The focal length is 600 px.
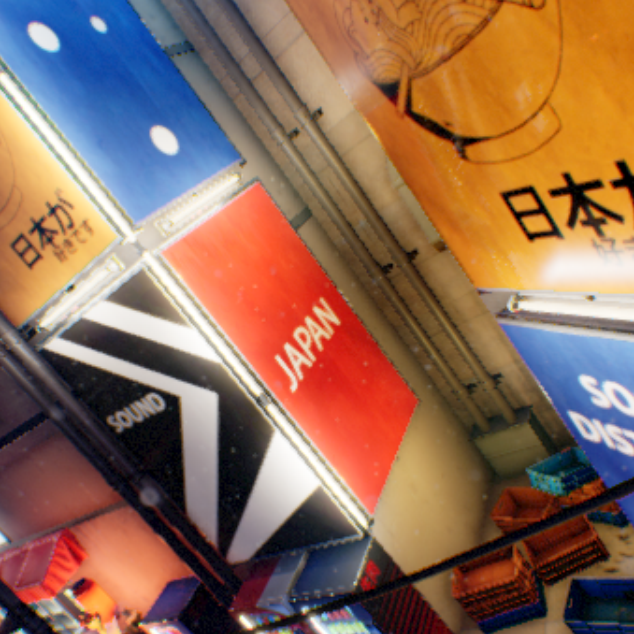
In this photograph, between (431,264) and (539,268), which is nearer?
(539,268)

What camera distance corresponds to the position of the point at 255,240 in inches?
326

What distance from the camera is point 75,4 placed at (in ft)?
24.6

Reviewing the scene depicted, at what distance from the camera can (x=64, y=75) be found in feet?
22.6

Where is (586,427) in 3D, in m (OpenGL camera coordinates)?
(2.21, -0.92, -4.94)

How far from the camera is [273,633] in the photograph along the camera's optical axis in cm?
845

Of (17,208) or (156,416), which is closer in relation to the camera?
(17,208)

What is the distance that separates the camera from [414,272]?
930 centimetres

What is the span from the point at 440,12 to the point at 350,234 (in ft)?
20.4

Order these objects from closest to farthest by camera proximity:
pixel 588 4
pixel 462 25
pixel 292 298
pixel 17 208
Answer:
pixel 588 4 → pixel 462 25 → pixel 17 208 → pixel 292 298

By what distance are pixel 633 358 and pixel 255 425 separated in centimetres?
457

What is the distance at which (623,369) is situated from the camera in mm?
3893

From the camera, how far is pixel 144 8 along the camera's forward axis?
28.4ft

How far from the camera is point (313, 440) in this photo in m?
7.50

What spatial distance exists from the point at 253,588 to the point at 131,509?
8.47 feet

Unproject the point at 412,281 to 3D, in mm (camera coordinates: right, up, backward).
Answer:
(1461, 520, -9344)

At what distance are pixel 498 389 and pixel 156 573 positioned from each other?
6.81 metres

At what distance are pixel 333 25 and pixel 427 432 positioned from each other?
7042 millimetres

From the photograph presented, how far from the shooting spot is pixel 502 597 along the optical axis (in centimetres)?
768

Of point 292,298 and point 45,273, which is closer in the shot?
point 45,273

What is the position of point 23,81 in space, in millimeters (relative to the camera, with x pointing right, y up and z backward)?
(-3118, 2475, -6396)

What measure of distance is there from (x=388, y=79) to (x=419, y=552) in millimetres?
6593

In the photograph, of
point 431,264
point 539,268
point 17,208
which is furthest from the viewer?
point 431,264
